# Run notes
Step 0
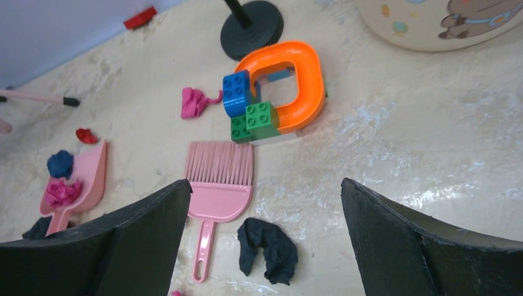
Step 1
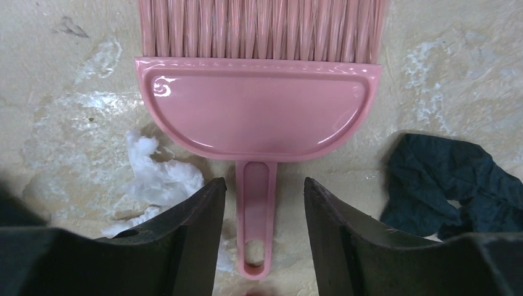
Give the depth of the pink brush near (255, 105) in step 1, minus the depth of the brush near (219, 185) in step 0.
-24 centimetres.
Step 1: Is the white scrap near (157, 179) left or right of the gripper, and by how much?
Left by 6 centimetres.
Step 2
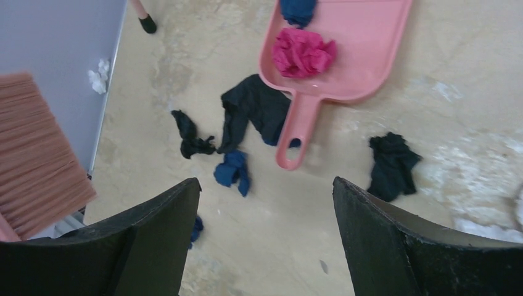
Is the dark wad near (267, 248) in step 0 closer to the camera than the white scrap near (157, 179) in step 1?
No.
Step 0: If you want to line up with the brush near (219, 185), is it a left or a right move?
Left.
